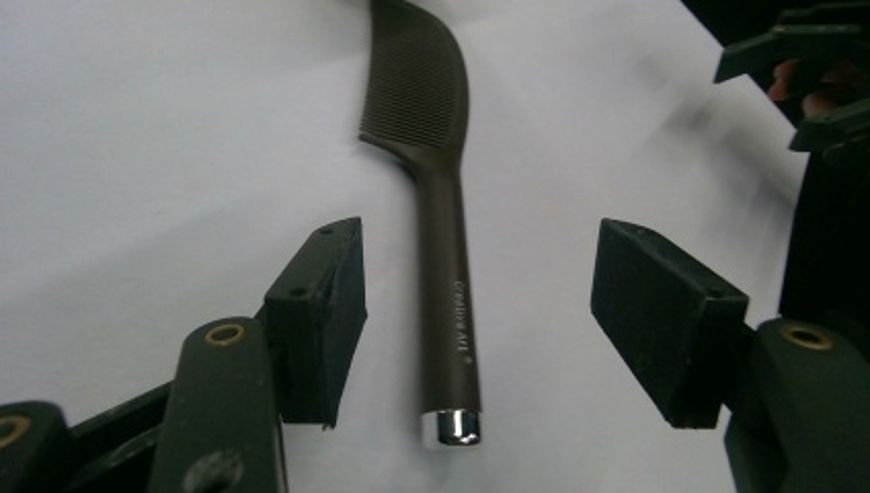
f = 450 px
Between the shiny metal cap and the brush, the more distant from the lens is the brush.
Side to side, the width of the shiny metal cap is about 0.4 inches.
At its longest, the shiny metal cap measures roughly 0.7 inches.
